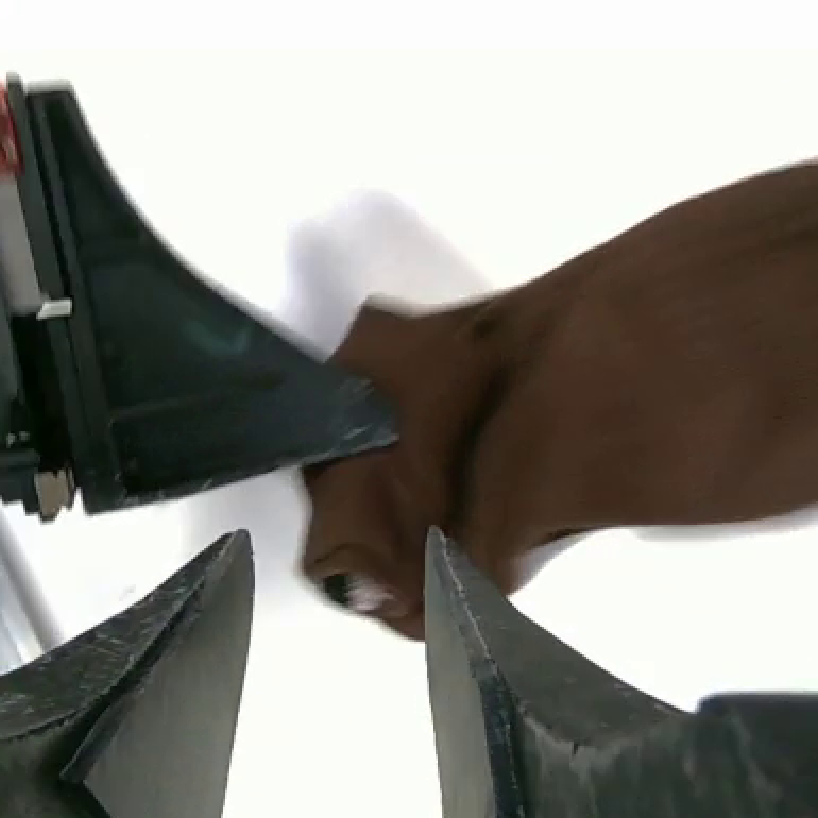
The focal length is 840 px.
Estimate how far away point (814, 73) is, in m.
0.20
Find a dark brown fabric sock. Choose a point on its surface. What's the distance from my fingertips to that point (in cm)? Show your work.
Where the fingertips would meet: pixel (335, 556), depth ≈ 14.9 cm
Dark brown fabric sock: pixel (734, 362), depth ≈ 19.3 cm
Ahead = object depth − fingertip depth = 19.3 − 14.9 = 4.4 cm
Right of the fingertips ≈ 9.1 cm
Down from the fingertips ≈ -3.9 cm
Distance = √(ahead² + right² + down²) = √(4.4² + 9.1² + (-3.9)²) = 10.8 cm
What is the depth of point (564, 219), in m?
0.24
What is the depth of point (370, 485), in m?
0.23
